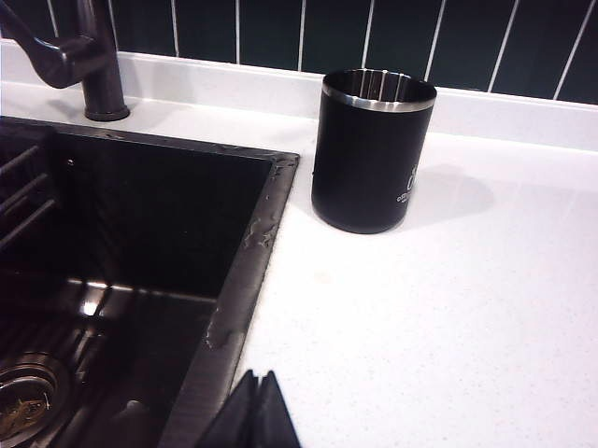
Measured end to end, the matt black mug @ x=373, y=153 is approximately 13.4 centimetres.
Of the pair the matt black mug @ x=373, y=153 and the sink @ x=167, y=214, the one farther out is the sink.
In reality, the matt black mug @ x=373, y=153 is 7.9 centimetres wide.
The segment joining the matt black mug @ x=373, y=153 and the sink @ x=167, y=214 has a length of 27.3 centimetres.
